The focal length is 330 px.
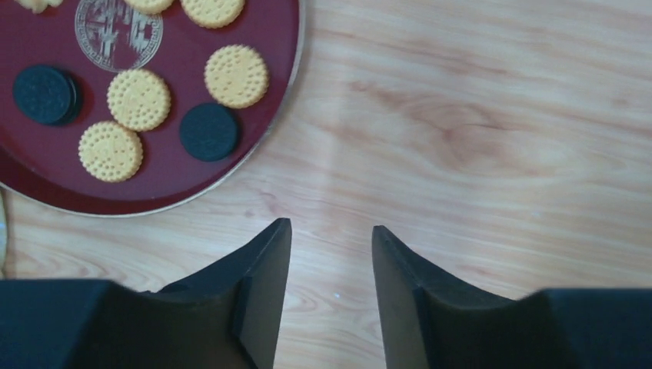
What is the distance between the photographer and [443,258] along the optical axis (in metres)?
0.283

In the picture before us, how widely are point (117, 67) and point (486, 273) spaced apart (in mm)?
352

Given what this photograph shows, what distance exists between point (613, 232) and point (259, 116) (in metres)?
0.313

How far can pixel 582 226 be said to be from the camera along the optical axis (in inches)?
10.98

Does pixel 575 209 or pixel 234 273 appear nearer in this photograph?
pixel 234 273

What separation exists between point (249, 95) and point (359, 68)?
0.091m

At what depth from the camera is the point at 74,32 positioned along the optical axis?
265 mm

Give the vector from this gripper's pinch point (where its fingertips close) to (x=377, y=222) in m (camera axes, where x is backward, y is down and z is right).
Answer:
(-0.131, 0.011, 0.039)

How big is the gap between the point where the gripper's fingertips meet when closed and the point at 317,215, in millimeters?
132

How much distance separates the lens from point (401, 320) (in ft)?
0.291

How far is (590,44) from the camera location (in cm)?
26.5

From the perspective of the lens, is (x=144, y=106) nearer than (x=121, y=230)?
Yes

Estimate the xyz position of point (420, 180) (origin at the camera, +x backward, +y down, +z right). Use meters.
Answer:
(-0.277, -0.006, 0.074)

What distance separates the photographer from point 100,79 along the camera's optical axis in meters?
0.268

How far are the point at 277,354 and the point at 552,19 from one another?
14.30 inches

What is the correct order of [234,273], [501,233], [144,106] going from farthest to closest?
[501,233] > [144,106] > [234,273]

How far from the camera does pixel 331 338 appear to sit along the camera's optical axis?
0.291m

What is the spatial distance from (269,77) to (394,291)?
21.5cm

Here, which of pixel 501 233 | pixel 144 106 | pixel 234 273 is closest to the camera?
pixel 234 273

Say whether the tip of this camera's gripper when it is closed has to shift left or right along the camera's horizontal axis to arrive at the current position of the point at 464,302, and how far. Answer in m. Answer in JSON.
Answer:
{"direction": "right", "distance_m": 0.027}

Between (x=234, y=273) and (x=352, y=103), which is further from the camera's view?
(x=352, y=103)

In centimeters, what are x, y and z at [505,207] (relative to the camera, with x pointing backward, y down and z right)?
(-27.8, 1.6, 14.6)

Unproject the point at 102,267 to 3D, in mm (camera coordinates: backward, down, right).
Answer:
(-287, 69, -201)

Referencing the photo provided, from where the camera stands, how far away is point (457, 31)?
266mm

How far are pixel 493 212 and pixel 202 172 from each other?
246mm

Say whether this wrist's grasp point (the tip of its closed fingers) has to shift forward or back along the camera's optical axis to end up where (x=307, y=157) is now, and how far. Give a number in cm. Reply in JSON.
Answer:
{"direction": "forward", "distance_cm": 12.7}

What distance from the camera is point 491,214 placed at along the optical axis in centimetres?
27.9
